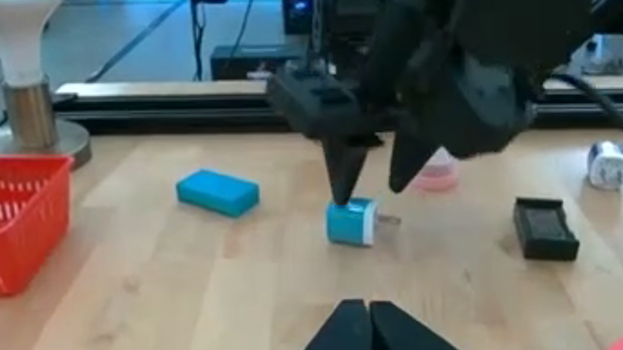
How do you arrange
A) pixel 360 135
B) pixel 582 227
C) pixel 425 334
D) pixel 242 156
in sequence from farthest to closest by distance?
pixel 242 156 > pixel 582 227 > pixel 360 135 > pixel 425 334

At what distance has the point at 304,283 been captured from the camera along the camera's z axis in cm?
38.6

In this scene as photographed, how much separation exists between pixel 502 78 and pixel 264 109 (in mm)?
328

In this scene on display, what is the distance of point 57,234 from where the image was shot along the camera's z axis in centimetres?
42.8

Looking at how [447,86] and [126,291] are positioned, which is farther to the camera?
[126,291]

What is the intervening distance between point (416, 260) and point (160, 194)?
227 mm

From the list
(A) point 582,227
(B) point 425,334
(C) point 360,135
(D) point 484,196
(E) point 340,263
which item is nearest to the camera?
(B) point 425,334

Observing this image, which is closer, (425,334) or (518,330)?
(425,334)

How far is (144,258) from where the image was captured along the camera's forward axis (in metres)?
0.417

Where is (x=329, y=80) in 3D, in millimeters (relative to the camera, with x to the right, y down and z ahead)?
(11, -55, 354)

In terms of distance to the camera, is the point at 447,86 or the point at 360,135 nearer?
the point at 447,86

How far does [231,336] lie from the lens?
34.1cm

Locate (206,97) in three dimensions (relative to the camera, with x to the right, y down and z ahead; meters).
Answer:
(-0.118, -0.086, 0.668)

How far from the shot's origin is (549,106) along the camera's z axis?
0.620 m

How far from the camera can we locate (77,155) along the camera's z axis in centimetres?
54.9

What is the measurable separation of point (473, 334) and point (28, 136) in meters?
0.428

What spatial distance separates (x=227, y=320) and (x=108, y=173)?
25.0cm

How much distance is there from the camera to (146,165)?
0.553 meters

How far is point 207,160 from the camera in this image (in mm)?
563

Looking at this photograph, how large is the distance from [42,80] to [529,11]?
1.421ft

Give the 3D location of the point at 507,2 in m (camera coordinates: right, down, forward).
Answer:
(0.084, -0.074, 0.258)

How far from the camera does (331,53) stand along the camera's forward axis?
0.580 meters

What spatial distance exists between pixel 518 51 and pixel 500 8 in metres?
0.024
